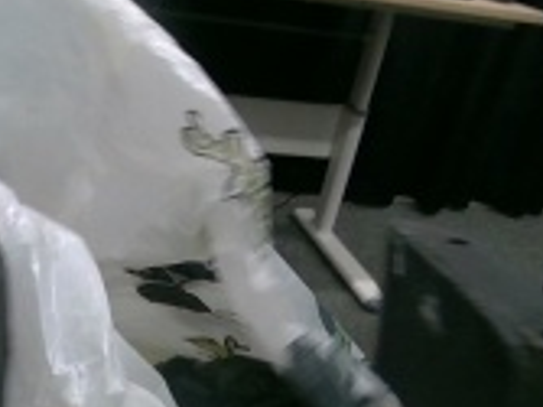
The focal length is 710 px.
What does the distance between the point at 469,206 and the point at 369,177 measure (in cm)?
41.9

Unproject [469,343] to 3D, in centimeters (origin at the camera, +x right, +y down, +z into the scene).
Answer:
(2.2, 1.6, 8.6)

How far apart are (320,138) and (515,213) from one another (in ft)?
3.072

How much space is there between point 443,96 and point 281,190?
0.548 m

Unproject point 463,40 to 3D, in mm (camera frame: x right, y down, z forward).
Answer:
(526, -455, 2146)

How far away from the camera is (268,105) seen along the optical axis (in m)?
1.835

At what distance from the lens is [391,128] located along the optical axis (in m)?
2.203

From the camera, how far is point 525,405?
78 millimetres

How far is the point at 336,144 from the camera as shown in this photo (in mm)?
1915

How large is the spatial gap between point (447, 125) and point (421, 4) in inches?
34.81

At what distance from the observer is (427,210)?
94.18 inches

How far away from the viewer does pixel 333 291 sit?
1.779 meters

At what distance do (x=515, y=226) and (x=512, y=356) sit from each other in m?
2.490

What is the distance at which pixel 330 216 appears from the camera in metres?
1.970

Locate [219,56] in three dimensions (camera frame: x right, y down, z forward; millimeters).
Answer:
(-137, -372, 1828)

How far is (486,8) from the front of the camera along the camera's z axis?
1.474 meters

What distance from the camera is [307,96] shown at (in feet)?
6.303
